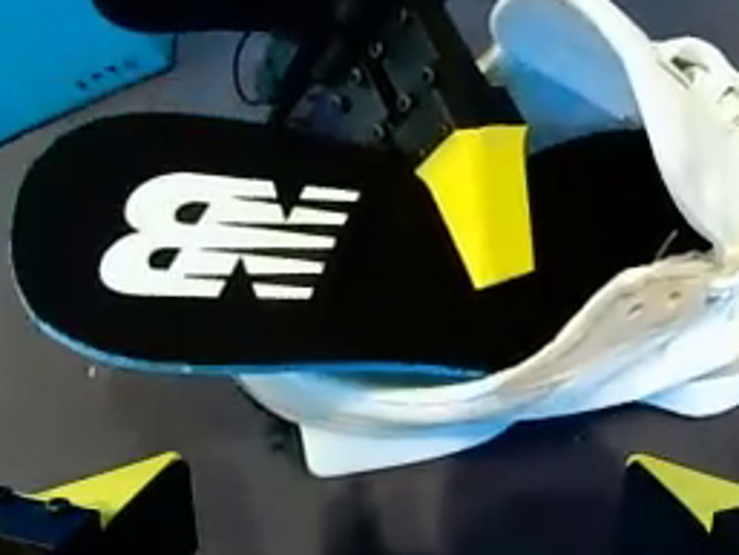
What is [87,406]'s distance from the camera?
282 millimetres

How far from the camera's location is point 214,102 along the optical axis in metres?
0.350

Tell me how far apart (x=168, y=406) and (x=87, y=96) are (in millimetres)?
238

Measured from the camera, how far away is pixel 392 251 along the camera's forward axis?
0.470 feet

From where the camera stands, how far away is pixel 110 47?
1.148ft

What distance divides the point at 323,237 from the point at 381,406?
0.056 metres

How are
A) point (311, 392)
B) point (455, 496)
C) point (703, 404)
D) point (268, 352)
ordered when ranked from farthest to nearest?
1. point (455, 496)
2. point (703, 404)
3. point (311, 392)
4. point (268, 352)

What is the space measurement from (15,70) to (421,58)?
1.075 ft

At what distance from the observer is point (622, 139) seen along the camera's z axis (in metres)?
0.176

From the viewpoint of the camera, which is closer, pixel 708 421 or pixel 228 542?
pixel 708 421

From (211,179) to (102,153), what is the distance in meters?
0.025

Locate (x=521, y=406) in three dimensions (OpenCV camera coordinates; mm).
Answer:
(43, 37, 167)

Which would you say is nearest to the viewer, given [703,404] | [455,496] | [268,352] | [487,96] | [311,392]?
[268,352]

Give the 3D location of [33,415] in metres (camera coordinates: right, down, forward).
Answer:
(-0.183, 0.077, 0.289)

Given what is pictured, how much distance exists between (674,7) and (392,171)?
25.8 centimetres

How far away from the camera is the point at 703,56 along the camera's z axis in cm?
15.4

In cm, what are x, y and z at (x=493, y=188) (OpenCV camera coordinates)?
(3.1, -2.2, 14.7)

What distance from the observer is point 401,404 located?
165mm

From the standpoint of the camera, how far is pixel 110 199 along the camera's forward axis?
0.116 m

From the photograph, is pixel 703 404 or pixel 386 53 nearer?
pixel 386 53

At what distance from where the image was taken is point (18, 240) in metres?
0.106

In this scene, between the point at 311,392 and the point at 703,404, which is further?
the point at 703,404

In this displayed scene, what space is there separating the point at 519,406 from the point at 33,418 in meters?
0.259
